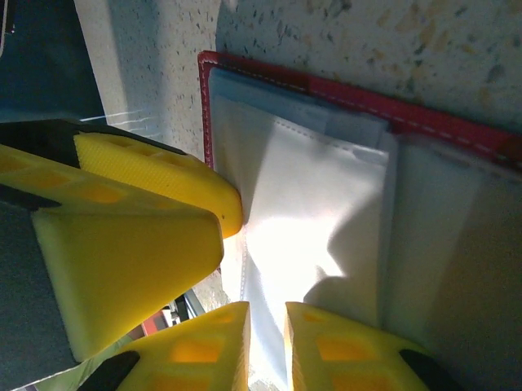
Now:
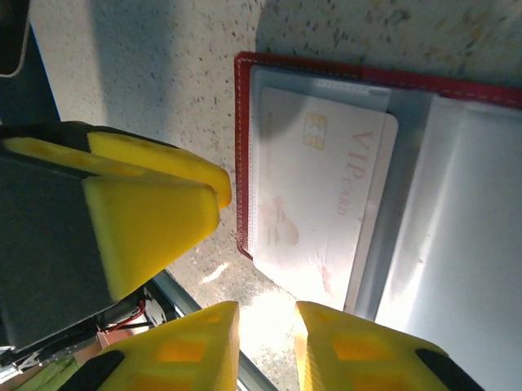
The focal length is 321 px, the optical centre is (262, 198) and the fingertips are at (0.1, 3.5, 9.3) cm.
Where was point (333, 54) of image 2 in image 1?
[279, 55]
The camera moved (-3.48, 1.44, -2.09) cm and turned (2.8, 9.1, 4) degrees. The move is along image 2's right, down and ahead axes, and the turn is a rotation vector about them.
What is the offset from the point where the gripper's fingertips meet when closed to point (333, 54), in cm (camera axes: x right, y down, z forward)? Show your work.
Match in image 1: (279, 55)
Lens distortion: small
With the camera's turn undone = (279, 55) rotated by (-2.8, -9.1, -4) degrees = (219, 74)
Disparity in x = 219 − 333 = -114 px
Pixels from centre = 219 − 262 = -43 px
Depth = (focal length × move right − pixels from centre × move ahead) / disparity = (321 × (-3.48) − (-43) × (-2.09)) / (-114) = (-1117.08 − 89.87) / (-114) = -1206.95 / (-114) = 10.6 cm
Right of the camera = (x − centre x) × depth / focal length = (333 − 262) × 10.6 / 321 = 2.3 cm
Down from the camera = (y − centre y) × depth / focal length = (54 − 198) × 10.6 / 321 = -4.8 cm
Offset = (right, down, depth) − fingertips = (2.3, -4.8, 10.6) − (0.1, 3.5, 9.3) = (2.2, -8.3, 1.3) cm
Between the fingers? no
